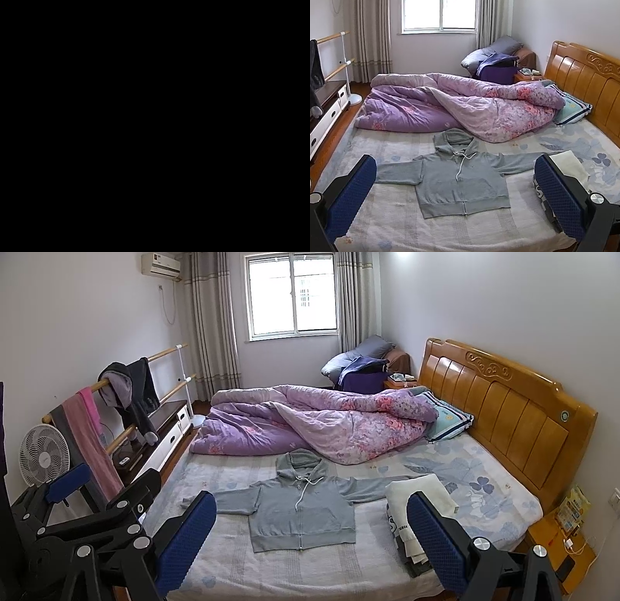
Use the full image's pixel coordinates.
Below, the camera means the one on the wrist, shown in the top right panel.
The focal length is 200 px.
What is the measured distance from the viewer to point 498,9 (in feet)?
10.381

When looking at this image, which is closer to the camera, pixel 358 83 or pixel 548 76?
pixel 548 76

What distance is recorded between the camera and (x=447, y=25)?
11.017 feet

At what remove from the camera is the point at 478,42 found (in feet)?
11.114

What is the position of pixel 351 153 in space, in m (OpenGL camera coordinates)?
(-0.708, -0.194, -1.102)

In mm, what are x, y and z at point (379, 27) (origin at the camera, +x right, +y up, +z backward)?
(-1495, 1690, -2955)

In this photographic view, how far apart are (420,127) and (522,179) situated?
757 mm

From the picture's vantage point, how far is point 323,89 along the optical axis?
2.153 metres

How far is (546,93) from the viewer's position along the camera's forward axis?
144.2 centimetres

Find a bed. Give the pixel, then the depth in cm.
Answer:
(396, 235), 72.1 cm

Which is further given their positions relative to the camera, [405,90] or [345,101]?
[345,101]

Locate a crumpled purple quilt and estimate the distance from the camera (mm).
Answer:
(455,107), 1443 mm

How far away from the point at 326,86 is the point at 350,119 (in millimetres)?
629

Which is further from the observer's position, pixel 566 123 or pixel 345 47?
pixel 345 47

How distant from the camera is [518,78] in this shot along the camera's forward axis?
2.601m

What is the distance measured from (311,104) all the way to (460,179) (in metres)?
1.595

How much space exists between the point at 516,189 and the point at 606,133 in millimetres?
993

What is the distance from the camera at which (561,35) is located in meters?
2.051

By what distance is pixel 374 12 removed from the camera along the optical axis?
9.088 ft
